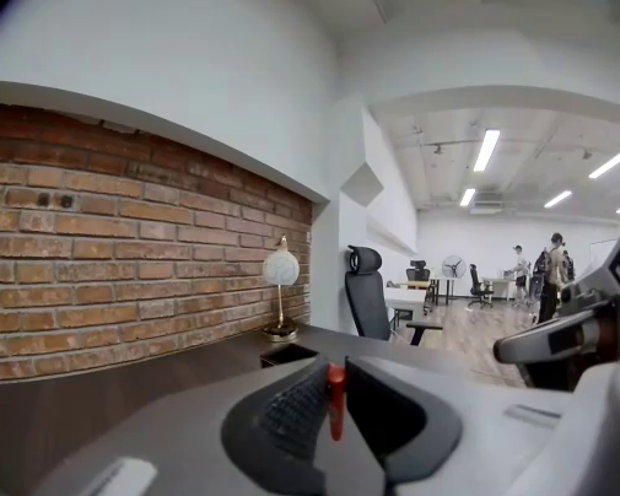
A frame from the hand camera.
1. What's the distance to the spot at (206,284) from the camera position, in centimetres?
It's roughly 61.0 centimetres from the lens.
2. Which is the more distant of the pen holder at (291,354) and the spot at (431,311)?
Farther: the spot at (431,311)
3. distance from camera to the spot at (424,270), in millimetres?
It's about 3536 millimetres away.
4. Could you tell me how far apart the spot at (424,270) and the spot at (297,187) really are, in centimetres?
Roughly 373.4 centimetres.
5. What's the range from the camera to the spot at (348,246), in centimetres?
107.9 centimetres or so.
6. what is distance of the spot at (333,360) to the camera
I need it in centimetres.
It's roughly 49.3 centimetres from the lens.
